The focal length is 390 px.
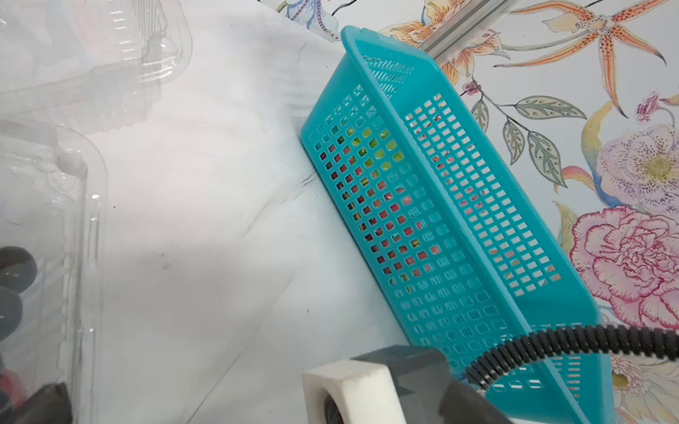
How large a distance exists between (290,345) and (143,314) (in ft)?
0.348

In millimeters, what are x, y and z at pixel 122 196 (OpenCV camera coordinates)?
(-131, -9, 212)

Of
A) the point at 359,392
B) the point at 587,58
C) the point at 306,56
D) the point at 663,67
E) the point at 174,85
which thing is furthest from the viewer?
the point at 587,58

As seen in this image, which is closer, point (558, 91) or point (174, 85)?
point (174, 85)

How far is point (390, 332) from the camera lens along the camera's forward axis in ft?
1.196

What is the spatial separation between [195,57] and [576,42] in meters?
0.569

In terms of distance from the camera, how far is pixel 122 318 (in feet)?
0.601

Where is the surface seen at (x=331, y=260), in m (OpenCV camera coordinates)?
(-0.011, 0.039, 0.346)

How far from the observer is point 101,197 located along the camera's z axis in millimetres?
200

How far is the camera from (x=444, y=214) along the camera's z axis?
309mm

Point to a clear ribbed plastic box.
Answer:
(81, 212)

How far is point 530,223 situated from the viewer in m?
0.517

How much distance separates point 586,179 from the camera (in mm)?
625

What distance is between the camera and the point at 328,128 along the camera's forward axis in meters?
0.364

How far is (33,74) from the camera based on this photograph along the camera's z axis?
0.646 ft

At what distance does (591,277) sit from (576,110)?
22.1 centimetres

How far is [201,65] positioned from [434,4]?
0.471 metres

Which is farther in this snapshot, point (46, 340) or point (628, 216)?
point (628, 216)
